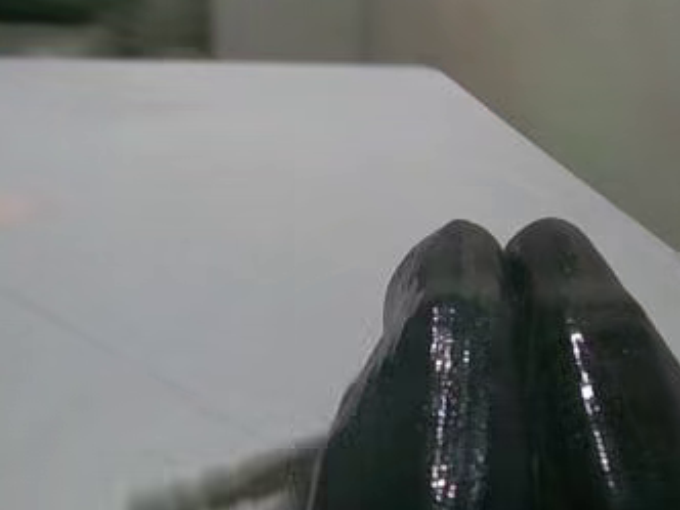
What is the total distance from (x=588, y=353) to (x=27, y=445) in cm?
28.1

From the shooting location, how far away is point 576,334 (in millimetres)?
70

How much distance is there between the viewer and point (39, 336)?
14.98 inches

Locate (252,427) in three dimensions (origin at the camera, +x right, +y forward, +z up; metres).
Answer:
(-0.032, 0.322, -0.064)

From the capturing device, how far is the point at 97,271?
44.0 centimetres

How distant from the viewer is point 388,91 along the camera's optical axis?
0.83 m

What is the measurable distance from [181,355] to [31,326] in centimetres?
7.1

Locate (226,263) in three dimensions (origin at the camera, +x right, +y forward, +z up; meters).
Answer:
(-0.059, 0.453, -0.004)

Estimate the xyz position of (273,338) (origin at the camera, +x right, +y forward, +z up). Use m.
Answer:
(-0.029, 0.385, -0.037)

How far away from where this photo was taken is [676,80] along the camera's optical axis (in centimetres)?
81.2

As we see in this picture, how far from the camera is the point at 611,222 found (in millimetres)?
542

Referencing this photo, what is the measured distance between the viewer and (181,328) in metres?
0.39

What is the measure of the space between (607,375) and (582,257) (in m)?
0.02

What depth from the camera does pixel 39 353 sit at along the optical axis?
1.209 ft

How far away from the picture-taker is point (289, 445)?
31.1 centimetres
